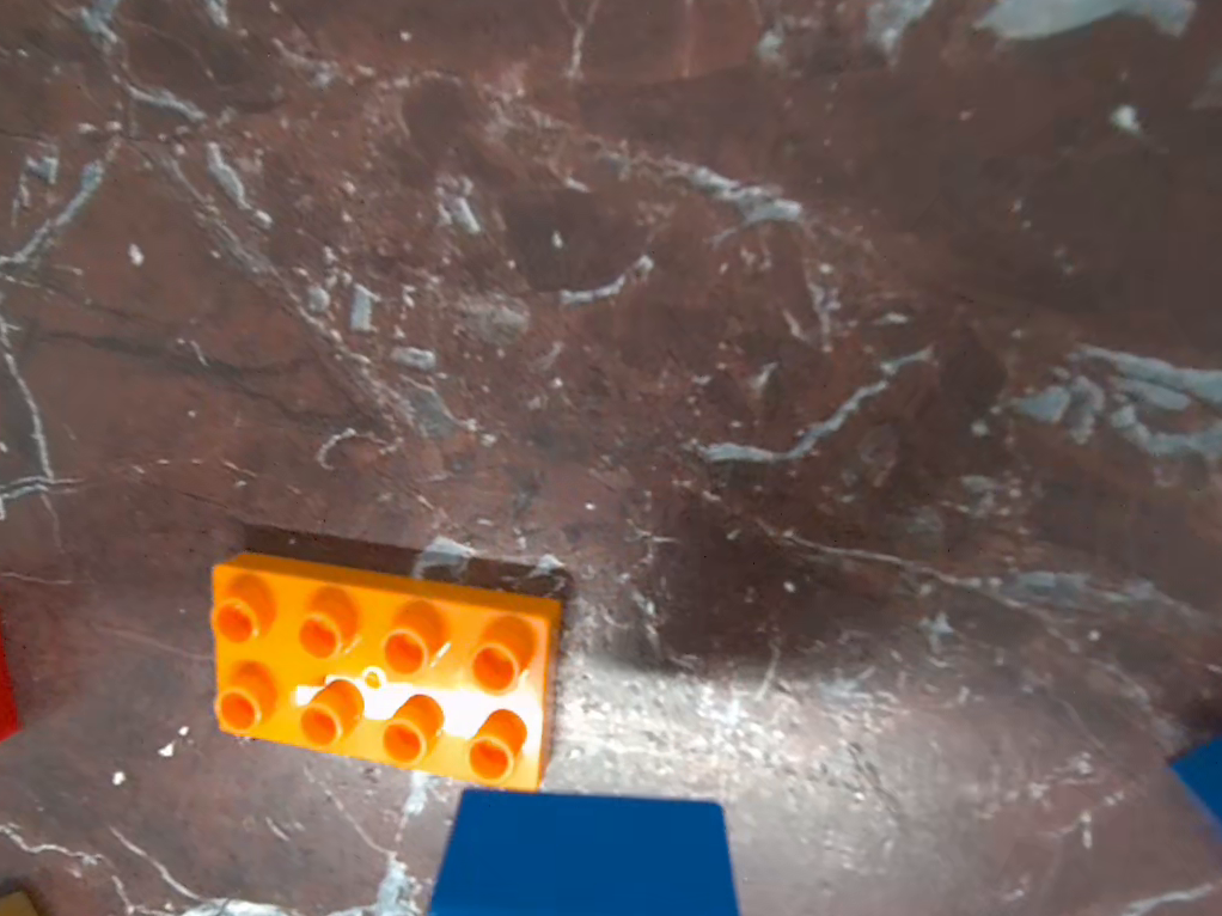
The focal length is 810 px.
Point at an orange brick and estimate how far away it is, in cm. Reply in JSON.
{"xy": [383, 669], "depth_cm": 14.3}
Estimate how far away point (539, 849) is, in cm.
9.0
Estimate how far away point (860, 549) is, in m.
0.133
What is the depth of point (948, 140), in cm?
11.7
